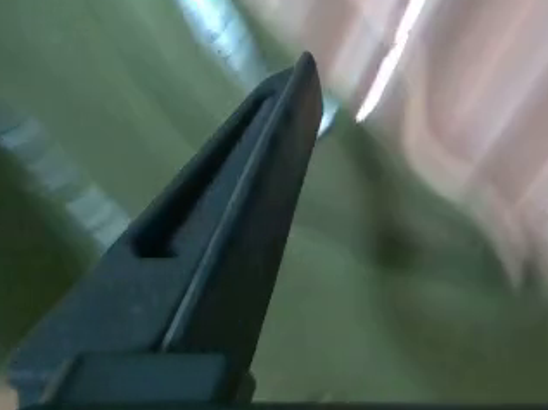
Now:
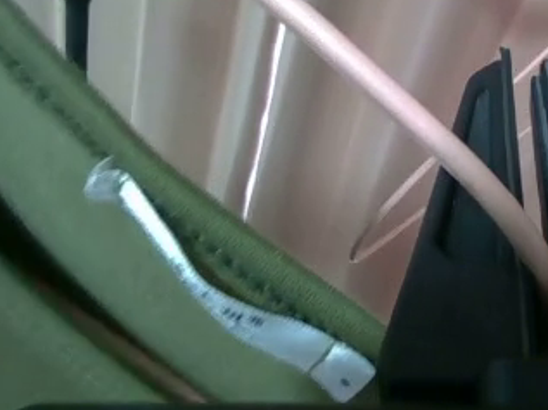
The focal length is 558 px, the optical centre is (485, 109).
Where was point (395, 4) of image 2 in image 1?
out of view
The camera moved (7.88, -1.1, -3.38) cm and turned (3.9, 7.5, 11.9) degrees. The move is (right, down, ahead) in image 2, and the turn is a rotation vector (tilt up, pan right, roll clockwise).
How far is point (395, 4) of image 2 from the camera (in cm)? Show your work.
In image 1: out of view, so can't triangulate
Depth ≈ 65.8 cm
